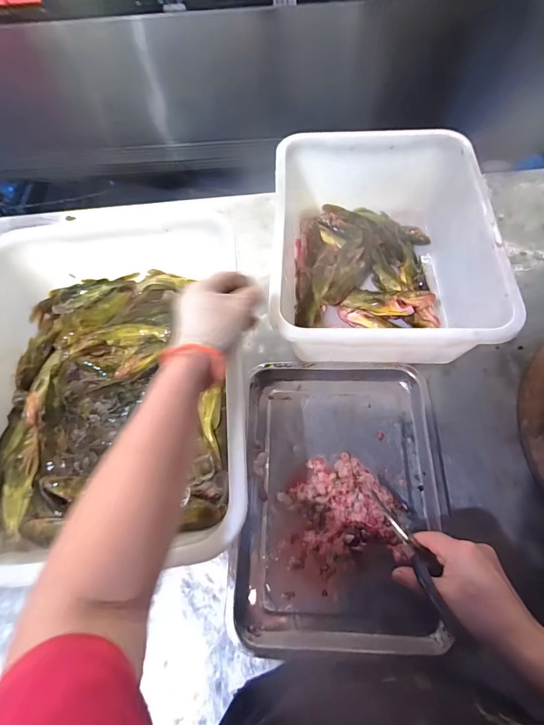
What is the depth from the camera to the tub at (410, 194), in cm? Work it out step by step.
Opposite edges: (269, 302), (524, 302)
Actual size parallel to the image plane ≈ 39.4 cm
Apparent size = 524 − 269 = 255 px
Focal length ≈ 370 px
Depth = focal length × actual size / apparent size = 370 × 39.4 / 255 = 57.2 cm
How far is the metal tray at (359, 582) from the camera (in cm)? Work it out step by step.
Opposite edges: (339, 366), (339, 653)
Actual size parallel to the image plane ≈ 36.9 cm
Apparent size = 653 − 366 = 287 px
Depth = focal length × actual size / apparent size = 370 × 36.9 / 287 = 47.6 cm
